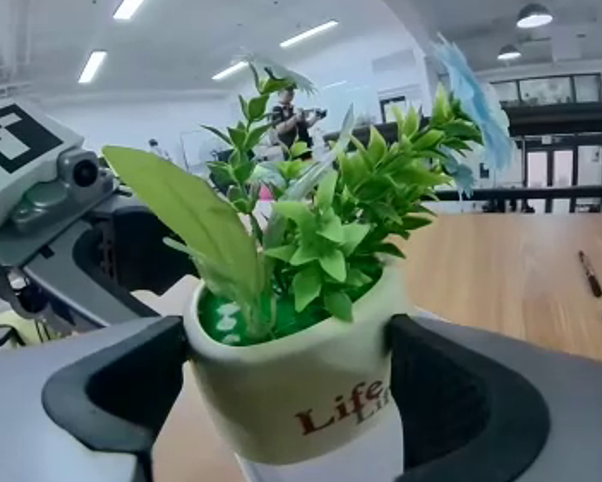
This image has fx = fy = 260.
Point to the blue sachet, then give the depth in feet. no blue sachet in view
Tell me the distance from the viewpoint to the pot at 304,393. Answer in feet. 0.2 ft
